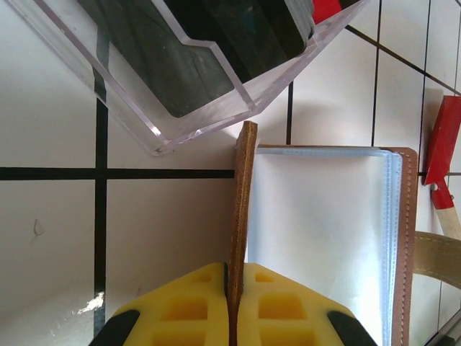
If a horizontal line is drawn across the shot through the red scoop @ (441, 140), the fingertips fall below it.
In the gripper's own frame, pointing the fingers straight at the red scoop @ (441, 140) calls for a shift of 0.213 m to the right and 0.024 m down.
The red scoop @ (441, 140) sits 0.296 m from the gripper's fingertips.
